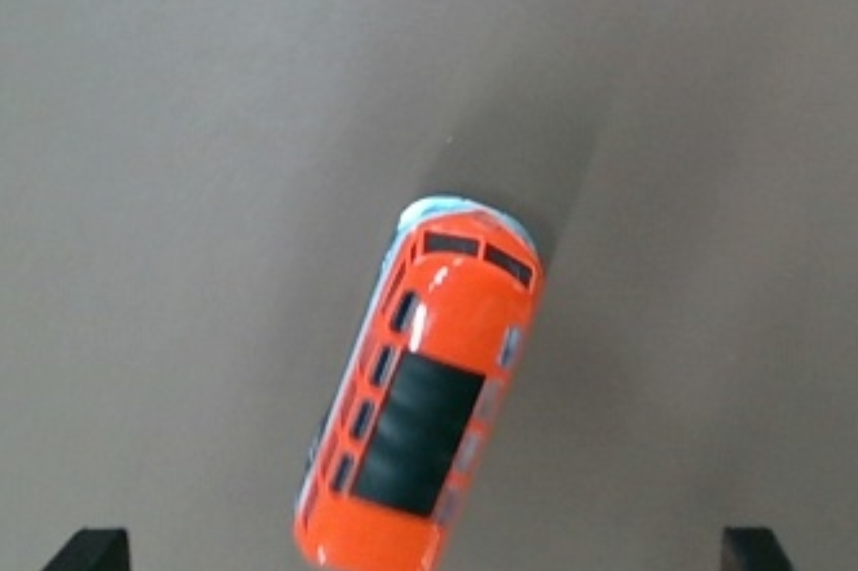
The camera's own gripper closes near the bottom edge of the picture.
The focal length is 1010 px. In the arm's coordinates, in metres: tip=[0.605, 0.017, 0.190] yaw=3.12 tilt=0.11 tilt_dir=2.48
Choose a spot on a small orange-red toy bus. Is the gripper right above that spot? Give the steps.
Small orange-red toy bus: pixel (458, 293)
Spot straight below the gripper: (416, 303)
Error right in the image ≈ 0.013 m
Error up in the image ≈ 0.002 m
Image right, in the arm's axes = (cos(yaw), sin(yaw)) = (cos(3.12), sin(3.12)) = (-1.000, 0.022)
Image up, in the arm's axes = (-sin(yaw), cos(yaw)) = (-0.022, -1.000)
Move = error right × image right + error up × image up = 0.013 × (-1.000, 0.022) + 0.002 × (-0.022, -1.000) = (-0.013, -0.002) m
New position = tip + move = (0.605, 0.017) + (-0.013, -0.002) = (0.592, 0.015) m
Distance to move = √((-0.013)² + (-0.002)²) = 0.013 m
Lined up (within 0.02 m)? 0.013 < 0.02, so yes
